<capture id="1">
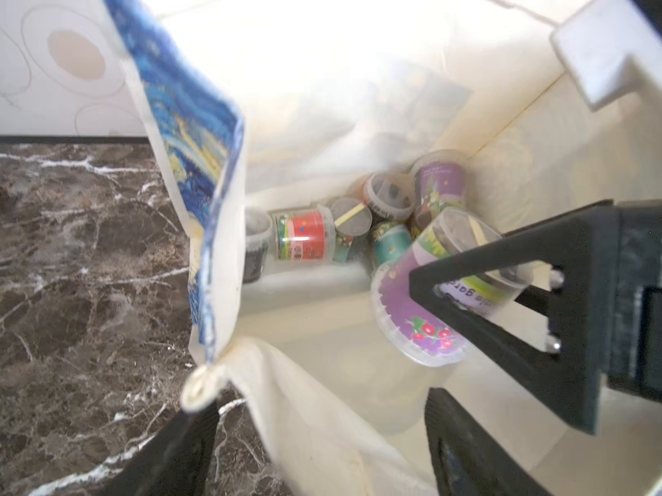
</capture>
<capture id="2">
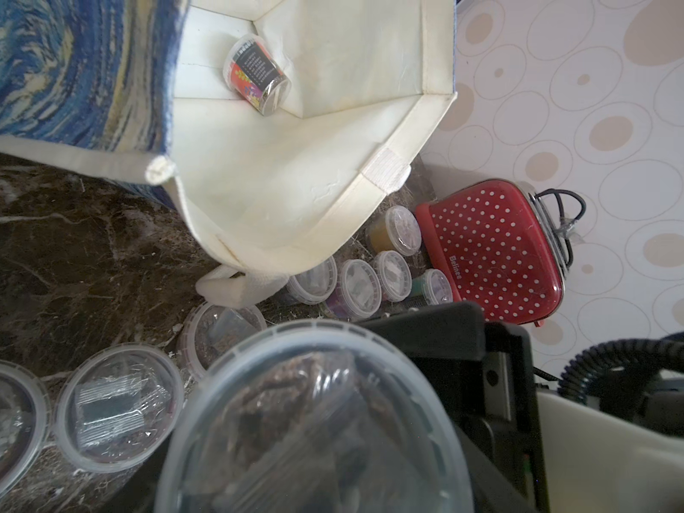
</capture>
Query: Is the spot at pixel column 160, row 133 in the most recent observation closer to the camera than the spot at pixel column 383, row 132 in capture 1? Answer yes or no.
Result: yes
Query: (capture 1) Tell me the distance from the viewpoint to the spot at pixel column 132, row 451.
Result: 25.0 cm
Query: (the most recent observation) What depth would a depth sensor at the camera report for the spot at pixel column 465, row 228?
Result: 56.4 cm
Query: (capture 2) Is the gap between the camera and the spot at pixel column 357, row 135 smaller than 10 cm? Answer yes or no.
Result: no
